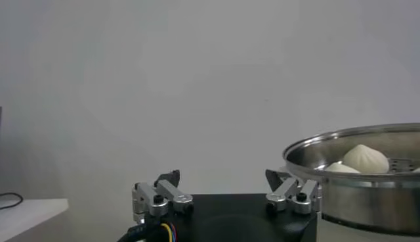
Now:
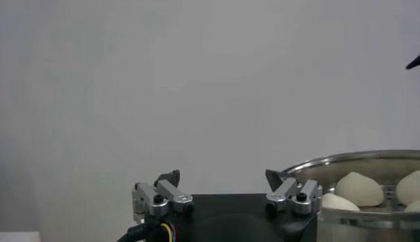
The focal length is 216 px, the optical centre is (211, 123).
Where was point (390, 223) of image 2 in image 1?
[393, 183]
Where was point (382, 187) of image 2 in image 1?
[388, 159]
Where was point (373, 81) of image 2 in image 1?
[386, 57]
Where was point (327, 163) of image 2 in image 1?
[335, 137]
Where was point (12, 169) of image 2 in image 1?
[34, 146]
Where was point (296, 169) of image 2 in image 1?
[305, 142]
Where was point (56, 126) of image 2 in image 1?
[73, 105]
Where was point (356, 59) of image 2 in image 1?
[369, 34]
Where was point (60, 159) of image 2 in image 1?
[77, 136]
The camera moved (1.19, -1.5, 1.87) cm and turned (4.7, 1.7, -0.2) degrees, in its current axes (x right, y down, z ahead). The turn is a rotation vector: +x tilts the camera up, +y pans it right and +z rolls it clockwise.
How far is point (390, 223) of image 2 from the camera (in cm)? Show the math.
In image 1: (393, 183)
Lens distortion: small
Without the rotation = (393, 183) rotated by (-4.7, -1.7, 0.2) degrees = (387, 201)
Shift in y = 201 - 223 = -22 px
Pixels from centre = 201 - 123 = 78 px
Depth = (focal length * move down - pixels from centre * move ahead) / shift = (216 * (-1.5) - 78 * 1.87) / (-22) = (-324 - 145.86) / (-22) = -469.86 / (-22) = 21.4 cm
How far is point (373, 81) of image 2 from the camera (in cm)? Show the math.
In image 1: (386, 57)
Lens distortion: small
Without the rotation = (386, 57) rotated by (-4.7, -1.7, 0.2) degrees = (372, 78)
Shift in y = 78 - 81 = -3 px, too small to triangulate
Depth ~ 62.8 cm
